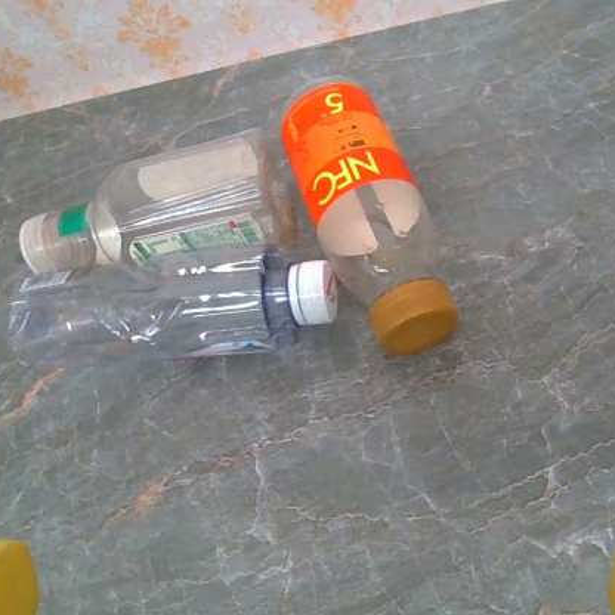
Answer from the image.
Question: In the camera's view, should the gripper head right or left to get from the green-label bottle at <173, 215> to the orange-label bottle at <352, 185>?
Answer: right

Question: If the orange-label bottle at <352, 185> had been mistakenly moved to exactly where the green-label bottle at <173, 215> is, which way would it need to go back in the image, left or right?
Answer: right

